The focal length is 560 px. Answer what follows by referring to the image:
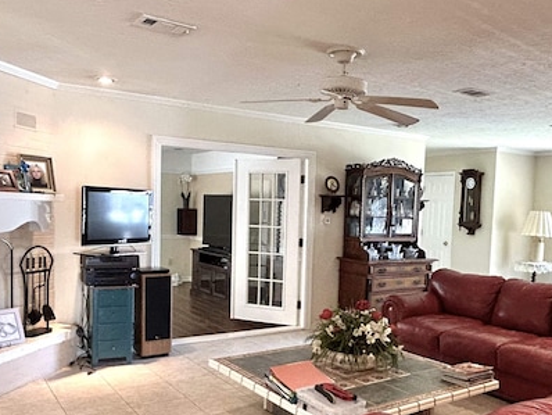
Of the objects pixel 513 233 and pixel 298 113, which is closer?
pixel 298 113

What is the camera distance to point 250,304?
662cm

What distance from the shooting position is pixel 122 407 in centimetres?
380

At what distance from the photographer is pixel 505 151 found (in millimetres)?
8144

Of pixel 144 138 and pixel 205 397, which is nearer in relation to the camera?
pixel 205 397

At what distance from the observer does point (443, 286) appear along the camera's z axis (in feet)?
16.4

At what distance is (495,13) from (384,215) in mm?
3760

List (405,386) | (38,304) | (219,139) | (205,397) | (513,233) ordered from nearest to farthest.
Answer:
(405,386) → (205,397) → (38,304) → (219,139) → (513,233)

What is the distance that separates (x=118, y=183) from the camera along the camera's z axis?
5229mm

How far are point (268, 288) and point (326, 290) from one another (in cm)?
68

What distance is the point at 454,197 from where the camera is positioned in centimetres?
882

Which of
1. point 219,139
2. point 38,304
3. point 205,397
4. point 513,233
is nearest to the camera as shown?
point 205,397

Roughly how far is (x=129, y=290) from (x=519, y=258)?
6.20 metres

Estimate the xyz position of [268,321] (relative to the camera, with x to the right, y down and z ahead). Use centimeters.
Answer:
(-8, 133, 644)

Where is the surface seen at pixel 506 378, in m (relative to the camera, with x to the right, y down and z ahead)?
(1.64, 1.21, 3.80)

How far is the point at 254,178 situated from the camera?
6655 mm

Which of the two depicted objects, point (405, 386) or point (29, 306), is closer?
point (405, 386)

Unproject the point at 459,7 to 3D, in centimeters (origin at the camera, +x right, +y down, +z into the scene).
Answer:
(91, -98, 277)

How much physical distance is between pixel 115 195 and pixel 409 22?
3017 millimetres

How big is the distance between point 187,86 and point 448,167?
5.50 metres

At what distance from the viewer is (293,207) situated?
6.34 m

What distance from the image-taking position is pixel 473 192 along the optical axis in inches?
329

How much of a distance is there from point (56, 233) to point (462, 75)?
356 cm
